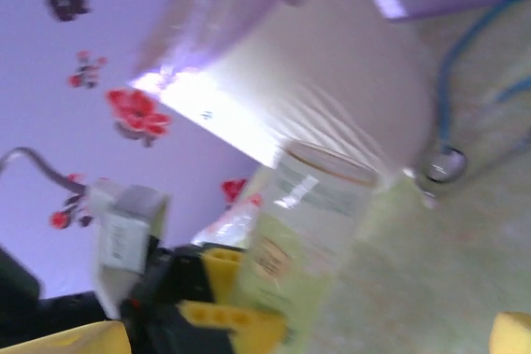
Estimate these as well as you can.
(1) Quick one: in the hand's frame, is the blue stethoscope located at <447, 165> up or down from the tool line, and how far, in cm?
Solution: 7.6 centimeters down
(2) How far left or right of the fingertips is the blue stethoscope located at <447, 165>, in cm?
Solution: 16.6 centimeters right
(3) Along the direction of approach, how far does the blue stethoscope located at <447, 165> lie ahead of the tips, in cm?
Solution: 32.5 centimeters
